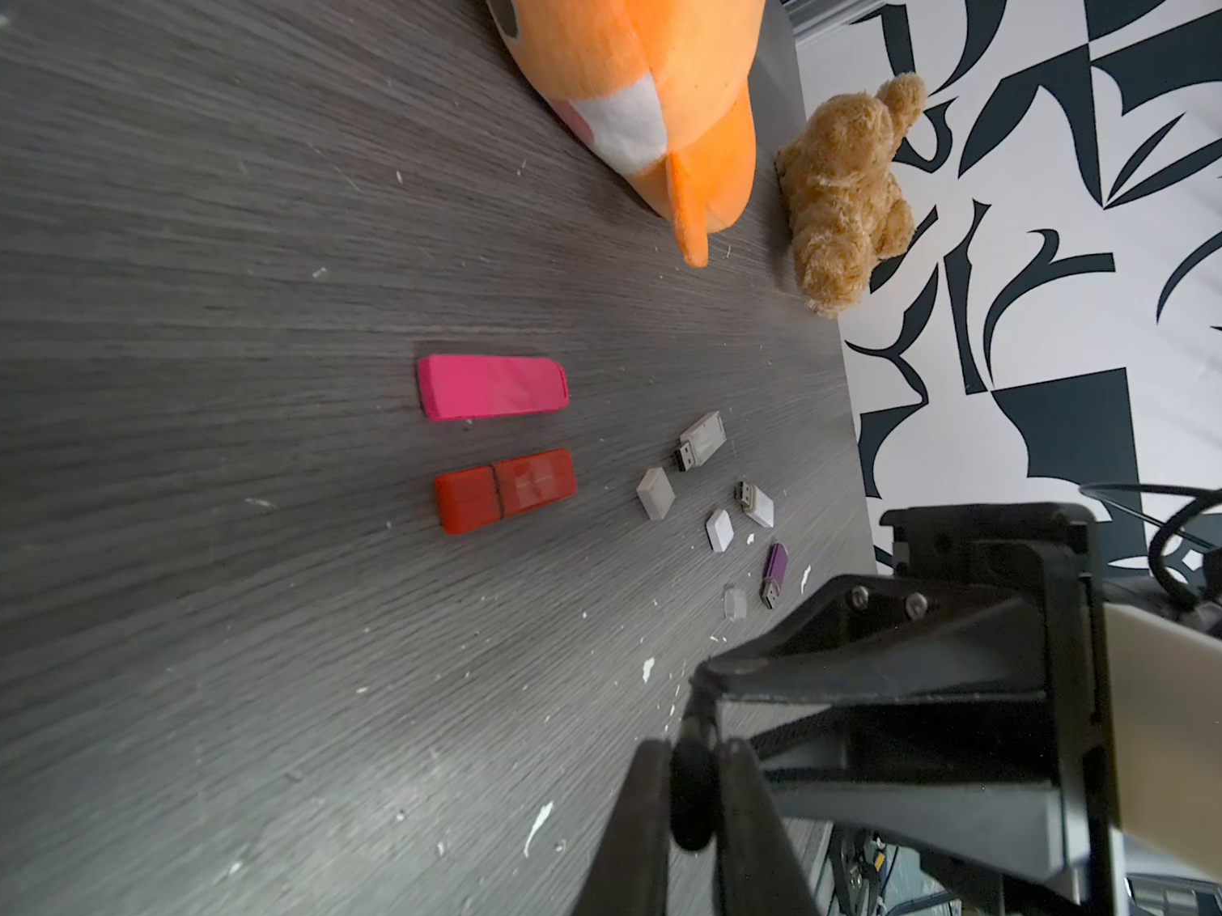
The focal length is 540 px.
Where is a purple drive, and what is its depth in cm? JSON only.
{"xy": [774, 570], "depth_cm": 38.0}
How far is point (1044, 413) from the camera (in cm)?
64.8
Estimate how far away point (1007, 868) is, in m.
0.119
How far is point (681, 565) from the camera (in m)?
0.281
